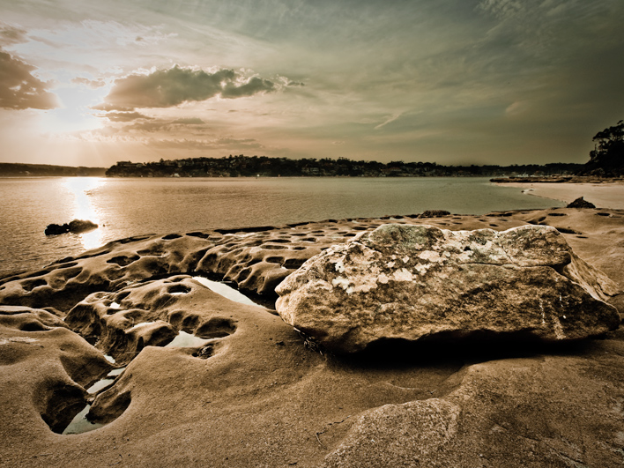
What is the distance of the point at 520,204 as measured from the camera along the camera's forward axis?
3331 cm

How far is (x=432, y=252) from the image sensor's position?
4.46 meters

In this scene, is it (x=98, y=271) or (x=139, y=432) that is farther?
(x=98, y=271)

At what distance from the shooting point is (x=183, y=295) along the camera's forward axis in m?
6.49

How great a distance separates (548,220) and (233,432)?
56.1 ft

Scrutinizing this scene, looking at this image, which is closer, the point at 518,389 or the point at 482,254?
the point at 518,389

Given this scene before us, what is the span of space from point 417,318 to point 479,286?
986mm

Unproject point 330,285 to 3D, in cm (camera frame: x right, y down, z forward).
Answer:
(26, 71, 415)

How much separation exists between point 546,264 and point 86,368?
6.85m

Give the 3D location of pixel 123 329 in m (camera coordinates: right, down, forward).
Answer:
(-3.53, 1.79, 5.44)

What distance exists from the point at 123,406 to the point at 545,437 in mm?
4333

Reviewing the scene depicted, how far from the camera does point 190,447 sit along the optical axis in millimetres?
2664

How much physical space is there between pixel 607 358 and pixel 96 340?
7960 millimetres

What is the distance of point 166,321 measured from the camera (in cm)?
576

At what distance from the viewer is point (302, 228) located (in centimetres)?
1581

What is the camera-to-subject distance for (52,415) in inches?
133

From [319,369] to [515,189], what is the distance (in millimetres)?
74575

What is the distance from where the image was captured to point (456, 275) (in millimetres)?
4171

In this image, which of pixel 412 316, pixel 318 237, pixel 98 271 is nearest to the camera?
pixel 412 316

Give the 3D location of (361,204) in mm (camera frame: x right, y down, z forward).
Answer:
(5769, -3478, 35042)

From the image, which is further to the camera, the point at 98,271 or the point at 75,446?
the point at 98,271

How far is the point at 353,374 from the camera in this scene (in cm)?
371

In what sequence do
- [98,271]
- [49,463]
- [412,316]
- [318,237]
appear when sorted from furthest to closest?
[318,237] → [98,271] → [412,316] → [49,463]
